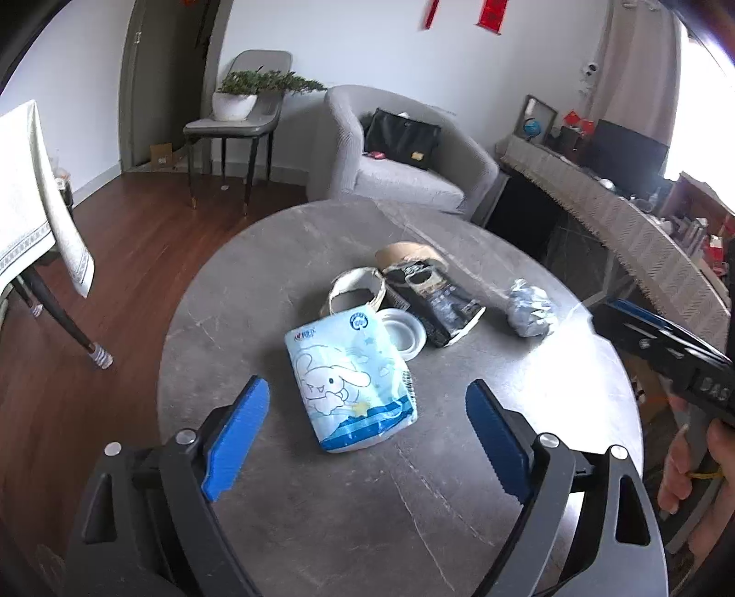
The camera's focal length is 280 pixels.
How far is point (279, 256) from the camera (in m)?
0.23
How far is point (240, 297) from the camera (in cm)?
19.1
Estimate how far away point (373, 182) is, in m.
0.92
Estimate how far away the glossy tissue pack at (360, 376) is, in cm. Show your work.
Physical span ~ 5.8 cm
Edges: (302, 399), (403, 360)
Span in pixels = sqrt((403 - 302)**2 + (399 - 360)**2) = 108 px
Depth = focal length * physical span / span in pixels = 280 * 5.8 / 108 = 15.0 cm
